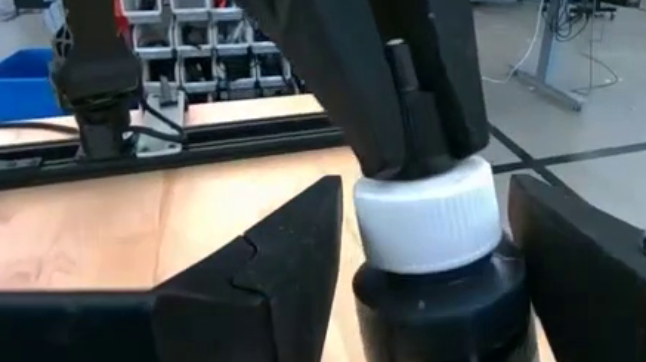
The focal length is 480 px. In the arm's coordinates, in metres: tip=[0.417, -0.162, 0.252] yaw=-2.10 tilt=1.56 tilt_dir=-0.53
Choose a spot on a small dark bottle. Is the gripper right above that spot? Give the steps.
Small dark bottle: pixel (423, 272)
Spot straight below the gripper: (423, 192)
Gap right in the image ≈ -0.003 m
Gap up in the image ≈ -0.030 m
Image right, in the arm's axes = (cos(yaw), sin(yaw)) = (cos(-2.10), sin(-2.10)) = (-0.505, -0.863)
Image up, in the arm's axes = (-sin(yaw), cos(yaw)) = (0.863, -0.505)
Move = gap right × image right + gap up × image up = -0.003 × (-0.505, -0.863) + (-0.030) × (0.863, -0.505) = (-0.024, 0.018) m
Target = tip + move = (0.417, -0.162) + (-0.024, 0.018) = (0.393, -0.144) m
Length of the move = √((-0.024)² + 0.018²) = 0.030 m
Lined up (within 0.02 m)? 0.030 ≥ 0.02, so no
